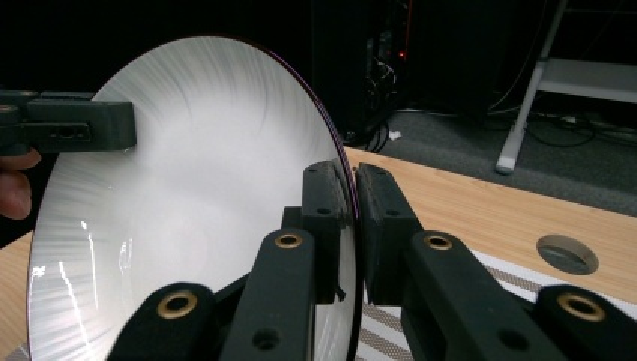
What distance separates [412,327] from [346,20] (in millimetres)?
1404

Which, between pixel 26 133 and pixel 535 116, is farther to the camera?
pixel 535 116

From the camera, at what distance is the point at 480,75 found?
141.5cm

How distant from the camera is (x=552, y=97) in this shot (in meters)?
1.74

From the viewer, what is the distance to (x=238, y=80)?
0.463 ft

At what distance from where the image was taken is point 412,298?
0.235 feet

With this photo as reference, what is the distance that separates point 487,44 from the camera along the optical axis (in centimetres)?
133.7

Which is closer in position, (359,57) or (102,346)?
(102,346)

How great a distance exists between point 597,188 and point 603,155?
0.910 ft

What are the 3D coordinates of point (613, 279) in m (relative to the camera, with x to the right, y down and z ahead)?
(0.263, 0.087, 0.288)

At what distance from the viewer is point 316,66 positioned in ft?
4.35

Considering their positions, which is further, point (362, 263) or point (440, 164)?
point (440, 164)

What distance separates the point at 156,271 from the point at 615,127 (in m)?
2.14

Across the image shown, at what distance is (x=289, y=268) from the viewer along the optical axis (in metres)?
0.06

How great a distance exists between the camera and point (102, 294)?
0.16 metres

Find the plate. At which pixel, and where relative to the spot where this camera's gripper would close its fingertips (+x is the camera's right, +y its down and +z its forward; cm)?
[187,187], offset (-7.6, -0.3, 5.5)

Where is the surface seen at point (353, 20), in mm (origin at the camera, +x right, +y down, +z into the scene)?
(145, -639, 1297)

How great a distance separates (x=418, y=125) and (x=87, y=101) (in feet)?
5.85
